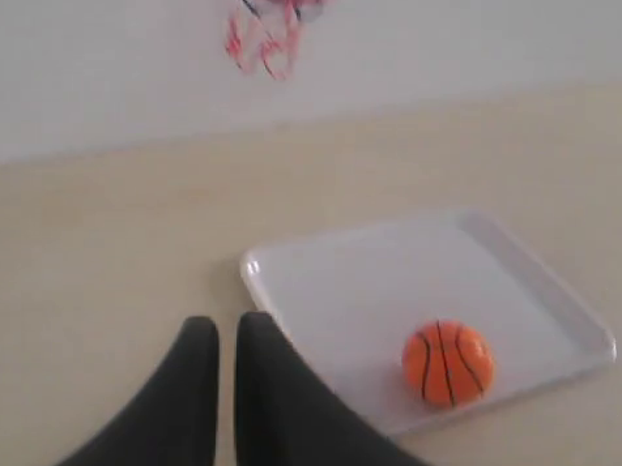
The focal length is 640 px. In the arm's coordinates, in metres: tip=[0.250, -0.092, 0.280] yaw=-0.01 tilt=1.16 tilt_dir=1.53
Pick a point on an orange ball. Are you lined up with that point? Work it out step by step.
Orange ball: at (448, 360)
Where the gripper would land if lowered straight down: below the picture
Gap right in the picture ≈ 0.168 m
Gap up in the picture ≈ 0.181 m
Picture right, in the arm's axes = (cos(yaw), sin(yaw)) = (cos(-0.01), sin(-0.01)) = (1.000, -0.010)
Picture up, in the arm's axes = (-sin(yaw), cos(yaw)) = (0.010, 1.000)
Move = gap right × picture right + gap up × picture up = 0.168 × (1.000, -0.010) + 0.181 × (0.010, 1.000) = (0.170, 0.179) m
Goal = tip + move = (0.250, -0.092) + (0.170, 0.179) = (0.420, 0.087) m
Length of the move = √(0.170² + 0.179²) = 0.247 m
Lined up (within 0.02 m)? 0.247 ≥ 0.02, so no
